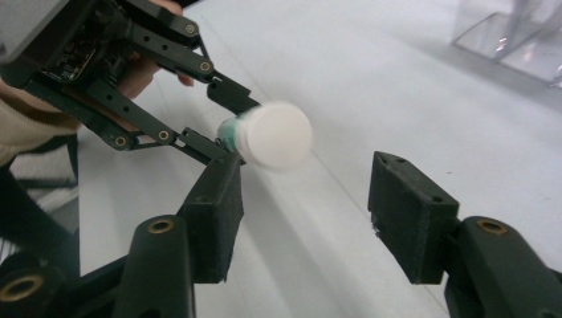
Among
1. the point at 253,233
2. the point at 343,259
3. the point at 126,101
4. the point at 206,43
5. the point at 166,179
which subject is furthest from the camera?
the point at 206,43

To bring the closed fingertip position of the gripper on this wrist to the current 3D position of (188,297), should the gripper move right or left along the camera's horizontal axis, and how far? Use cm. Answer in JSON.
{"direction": "left", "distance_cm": 2.4}

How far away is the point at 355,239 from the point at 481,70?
0.17 metres

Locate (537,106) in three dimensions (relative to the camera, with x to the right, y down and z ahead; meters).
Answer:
(0.175, -0.036, 0.194)

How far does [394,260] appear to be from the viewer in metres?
0.16

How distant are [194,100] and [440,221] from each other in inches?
10.90

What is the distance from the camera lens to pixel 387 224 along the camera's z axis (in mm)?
89

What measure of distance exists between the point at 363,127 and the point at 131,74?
0.17m

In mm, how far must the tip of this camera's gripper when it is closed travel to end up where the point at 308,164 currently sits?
106

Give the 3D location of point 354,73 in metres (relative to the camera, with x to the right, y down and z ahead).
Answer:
(0.068, -0.078, 0.261)

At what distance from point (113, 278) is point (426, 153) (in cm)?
19.5

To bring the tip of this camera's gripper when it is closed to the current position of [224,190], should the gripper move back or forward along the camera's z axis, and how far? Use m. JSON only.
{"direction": "back", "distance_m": 0.035}

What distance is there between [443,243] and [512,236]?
0.01 m

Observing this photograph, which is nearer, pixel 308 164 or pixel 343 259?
pixel 343 259

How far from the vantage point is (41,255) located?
39.4cm

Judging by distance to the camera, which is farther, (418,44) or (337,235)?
(418,44)

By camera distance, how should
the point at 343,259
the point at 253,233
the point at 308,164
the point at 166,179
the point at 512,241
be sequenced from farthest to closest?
the point at 166,179
the point at 308,164
the point at 253,233
the point at 343,259
the point at 512,241

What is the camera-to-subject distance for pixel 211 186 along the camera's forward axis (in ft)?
0.26

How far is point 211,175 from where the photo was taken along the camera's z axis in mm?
85

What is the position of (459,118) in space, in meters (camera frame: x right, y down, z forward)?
(0.129, -0.029, 0.205)

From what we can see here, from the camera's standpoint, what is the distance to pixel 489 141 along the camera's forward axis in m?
0.19

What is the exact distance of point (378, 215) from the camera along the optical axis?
96 millimetres

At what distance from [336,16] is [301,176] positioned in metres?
0.21

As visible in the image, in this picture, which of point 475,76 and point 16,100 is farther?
point 475,76

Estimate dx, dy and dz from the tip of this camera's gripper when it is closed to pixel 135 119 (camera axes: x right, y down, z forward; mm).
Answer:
(-83, -29, 35)

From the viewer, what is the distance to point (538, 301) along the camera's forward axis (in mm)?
47

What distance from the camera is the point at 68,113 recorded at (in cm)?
13.9
